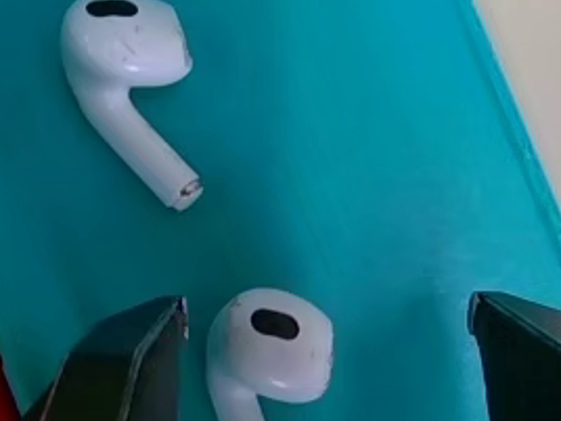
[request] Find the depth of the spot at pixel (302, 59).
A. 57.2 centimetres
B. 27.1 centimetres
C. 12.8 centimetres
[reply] C
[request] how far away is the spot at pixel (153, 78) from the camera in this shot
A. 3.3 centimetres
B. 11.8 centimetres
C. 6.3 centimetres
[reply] B
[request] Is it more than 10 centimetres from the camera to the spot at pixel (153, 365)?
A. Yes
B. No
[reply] B
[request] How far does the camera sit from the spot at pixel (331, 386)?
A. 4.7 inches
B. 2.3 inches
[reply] A
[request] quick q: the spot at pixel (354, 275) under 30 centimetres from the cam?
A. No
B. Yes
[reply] B
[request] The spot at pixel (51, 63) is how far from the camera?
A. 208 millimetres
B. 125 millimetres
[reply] B
